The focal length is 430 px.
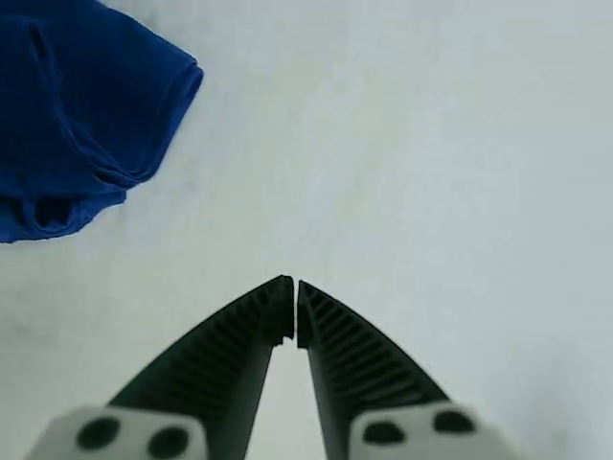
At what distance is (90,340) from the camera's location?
0.22 m

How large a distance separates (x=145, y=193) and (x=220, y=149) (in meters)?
0.04

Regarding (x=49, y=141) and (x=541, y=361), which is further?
(x=541, y=361)

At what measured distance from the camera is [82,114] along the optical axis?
0.632 ft

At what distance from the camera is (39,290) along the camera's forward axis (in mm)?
215

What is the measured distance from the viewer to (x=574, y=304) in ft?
0.96

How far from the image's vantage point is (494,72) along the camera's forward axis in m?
0.26

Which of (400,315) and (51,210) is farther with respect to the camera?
(400,315)

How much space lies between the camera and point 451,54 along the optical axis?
0.26 meters

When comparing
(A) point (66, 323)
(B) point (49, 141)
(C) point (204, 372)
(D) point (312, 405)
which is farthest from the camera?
(D) point (312, 405)

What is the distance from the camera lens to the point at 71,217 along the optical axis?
19.9 centimetres

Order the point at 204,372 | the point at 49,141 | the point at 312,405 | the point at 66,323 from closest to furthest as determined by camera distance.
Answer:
1. the point at 204,372
2. the point at 49,141
3. the point at 66,323
4. the point at 312,405

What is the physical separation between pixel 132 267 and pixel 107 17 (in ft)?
0.39

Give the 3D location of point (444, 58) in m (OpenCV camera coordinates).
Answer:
(0.075, -0.101, 0.255)

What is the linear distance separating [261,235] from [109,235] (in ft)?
0.25

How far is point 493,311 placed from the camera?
27.9cm

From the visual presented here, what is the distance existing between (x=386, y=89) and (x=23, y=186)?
18.7cm

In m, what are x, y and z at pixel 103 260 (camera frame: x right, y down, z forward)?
(-0.108, 0.015, 0.220)

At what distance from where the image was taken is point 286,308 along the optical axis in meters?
0.13

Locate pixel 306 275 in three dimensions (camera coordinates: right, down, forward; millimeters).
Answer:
(-6, 26, 247)

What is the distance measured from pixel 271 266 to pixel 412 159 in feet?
0.34
